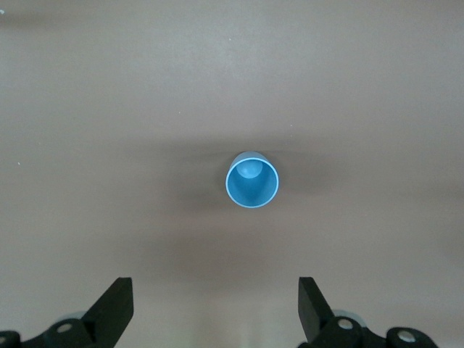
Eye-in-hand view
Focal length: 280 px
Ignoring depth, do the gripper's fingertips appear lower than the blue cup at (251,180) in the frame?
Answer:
yes
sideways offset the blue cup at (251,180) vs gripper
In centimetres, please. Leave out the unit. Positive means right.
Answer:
4.2
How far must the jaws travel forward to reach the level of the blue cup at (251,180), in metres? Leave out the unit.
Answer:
0.352
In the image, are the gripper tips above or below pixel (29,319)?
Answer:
above
